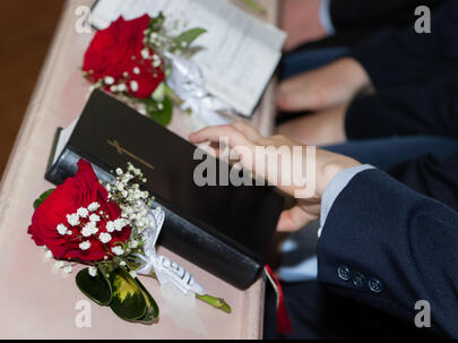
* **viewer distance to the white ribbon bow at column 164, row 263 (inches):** 27.7
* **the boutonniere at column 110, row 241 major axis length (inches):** 6.4
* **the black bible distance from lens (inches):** 28.3
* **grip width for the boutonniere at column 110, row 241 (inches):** 3.3
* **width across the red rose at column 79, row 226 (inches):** 2.6
